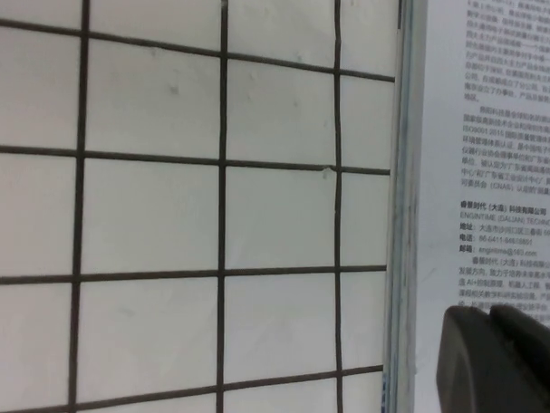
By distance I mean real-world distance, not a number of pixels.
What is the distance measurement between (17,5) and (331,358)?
0.19 meters

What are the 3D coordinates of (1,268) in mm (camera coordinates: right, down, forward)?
(-93, 21, 187)

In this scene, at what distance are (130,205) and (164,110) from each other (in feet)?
0.13

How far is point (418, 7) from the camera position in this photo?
273 mm

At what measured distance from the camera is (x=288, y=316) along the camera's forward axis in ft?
0.77

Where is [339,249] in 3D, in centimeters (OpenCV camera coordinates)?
(2.9, 1.9, 24.6)

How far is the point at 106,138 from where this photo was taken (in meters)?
0.20

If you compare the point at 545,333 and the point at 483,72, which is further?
the point at 483,72

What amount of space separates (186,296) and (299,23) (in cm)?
13.0

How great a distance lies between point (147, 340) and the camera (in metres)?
0.21

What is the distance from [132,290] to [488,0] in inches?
9.21

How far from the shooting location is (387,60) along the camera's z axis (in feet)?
0.86

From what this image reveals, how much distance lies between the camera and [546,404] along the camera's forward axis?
0.07 metres

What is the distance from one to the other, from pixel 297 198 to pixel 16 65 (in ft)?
0.39

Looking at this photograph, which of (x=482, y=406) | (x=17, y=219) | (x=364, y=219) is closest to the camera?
(x=482, y=406)

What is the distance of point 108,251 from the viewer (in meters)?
0.20

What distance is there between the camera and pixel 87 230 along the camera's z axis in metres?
0.20

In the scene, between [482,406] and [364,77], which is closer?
[482,406]

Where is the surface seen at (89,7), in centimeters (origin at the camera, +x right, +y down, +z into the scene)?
(-7.0, -7.5, 20.8)

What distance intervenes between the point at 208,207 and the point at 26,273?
0.07 metres

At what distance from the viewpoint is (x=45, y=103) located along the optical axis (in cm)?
19.7

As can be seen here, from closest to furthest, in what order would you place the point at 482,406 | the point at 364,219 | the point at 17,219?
the point at 482,406, the point at 17,219, the point at 364,219
